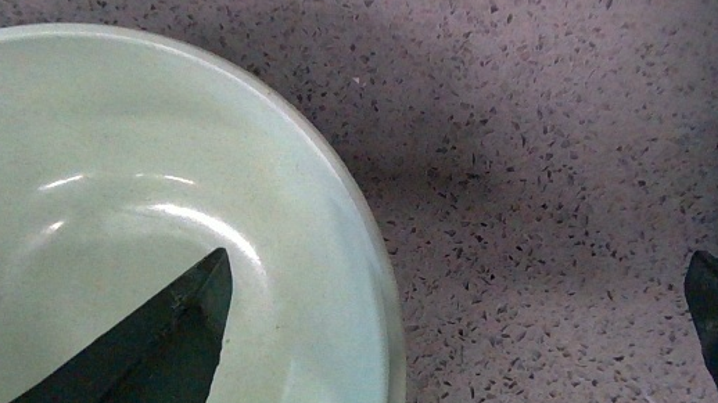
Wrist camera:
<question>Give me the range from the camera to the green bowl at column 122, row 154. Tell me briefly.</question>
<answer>The camera is 133 mm from the green bowl.</answer>
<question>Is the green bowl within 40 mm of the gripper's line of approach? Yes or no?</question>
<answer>no</answer>
